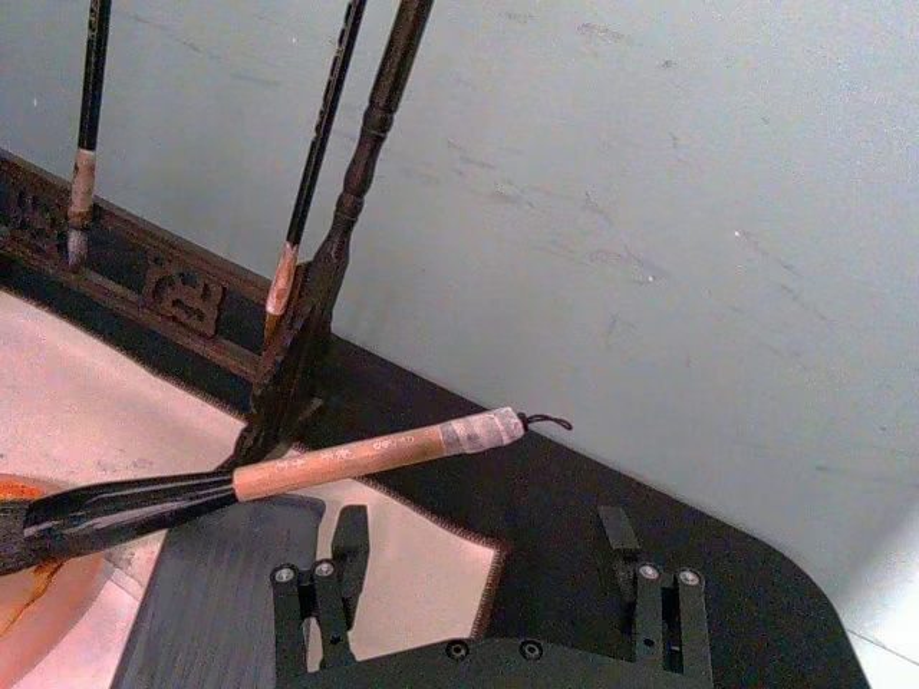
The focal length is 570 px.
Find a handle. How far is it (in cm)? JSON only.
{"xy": [483, 431], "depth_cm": 22.5}
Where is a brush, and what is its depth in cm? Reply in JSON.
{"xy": [84, 520], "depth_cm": 20.4}
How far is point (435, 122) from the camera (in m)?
0.41
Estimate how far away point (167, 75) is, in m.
0.46
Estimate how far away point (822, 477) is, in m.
0.43
